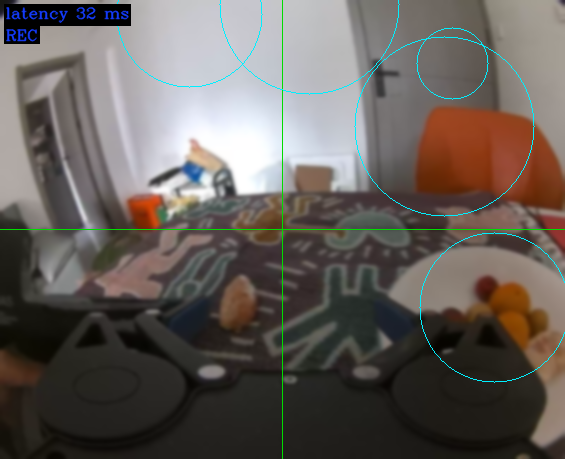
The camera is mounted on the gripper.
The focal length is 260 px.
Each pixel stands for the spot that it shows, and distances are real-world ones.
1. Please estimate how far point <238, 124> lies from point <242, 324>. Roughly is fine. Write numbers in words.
one hundred seventy-six centimetres
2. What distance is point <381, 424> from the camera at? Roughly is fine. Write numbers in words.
four centimetres
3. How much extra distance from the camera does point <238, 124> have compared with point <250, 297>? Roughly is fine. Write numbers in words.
one hundred forty-nine centimetres
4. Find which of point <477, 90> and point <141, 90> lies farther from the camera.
point <141, 90>
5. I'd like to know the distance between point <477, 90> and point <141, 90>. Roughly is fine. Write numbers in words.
two hundred fifty-seven centimetres
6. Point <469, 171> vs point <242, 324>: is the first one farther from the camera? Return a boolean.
true
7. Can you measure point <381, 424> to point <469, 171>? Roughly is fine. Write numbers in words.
seventy-two centimetres
